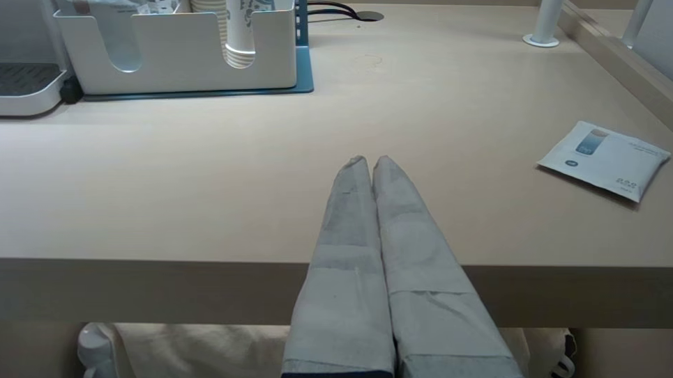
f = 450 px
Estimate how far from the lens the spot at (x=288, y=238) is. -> 15.5 in.
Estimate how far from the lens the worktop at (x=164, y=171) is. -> 18.5 in.
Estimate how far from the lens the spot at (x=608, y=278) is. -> 15.1 in.
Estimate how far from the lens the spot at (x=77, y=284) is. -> 15.6 in.
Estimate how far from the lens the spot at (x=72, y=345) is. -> 26.7 in.
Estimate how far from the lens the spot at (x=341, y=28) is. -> 31.7 in.
